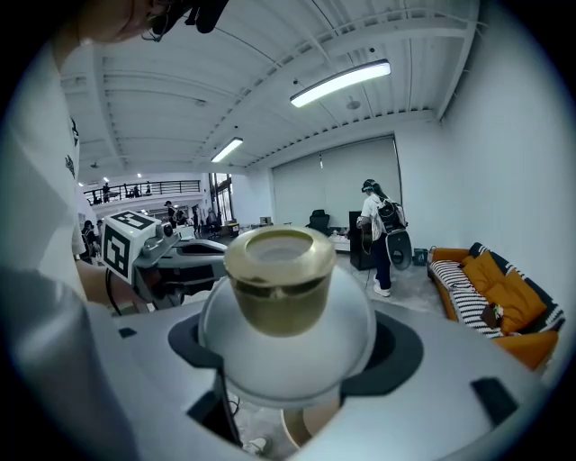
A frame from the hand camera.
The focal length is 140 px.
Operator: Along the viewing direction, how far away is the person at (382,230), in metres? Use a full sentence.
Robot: Along the camera's viewing axis, the person at (382,230) is 1.465 metres out.
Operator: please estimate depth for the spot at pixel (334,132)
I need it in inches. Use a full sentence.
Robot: The spot at pixel (334,132) appears at a camera distance of 108.7 inches.
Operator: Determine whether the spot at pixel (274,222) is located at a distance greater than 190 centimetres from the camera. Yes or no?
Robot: Yes
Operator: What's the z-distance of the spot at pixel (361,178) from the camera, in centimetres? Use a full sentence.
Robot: From where the picture was taken, the spot at pixel (361,178) is about 287.3 centimetres away.
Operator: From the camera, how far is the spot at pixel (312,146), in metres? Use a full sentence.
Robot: The range from the camera to the spot at pixel (312,146) is 3.190 metres.
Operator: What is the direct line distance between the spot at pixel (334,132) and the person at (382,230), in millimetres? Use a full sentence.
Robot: The spot at pixel (334,132) and the person at (382,230) sit about 2676 millimetres from each other.
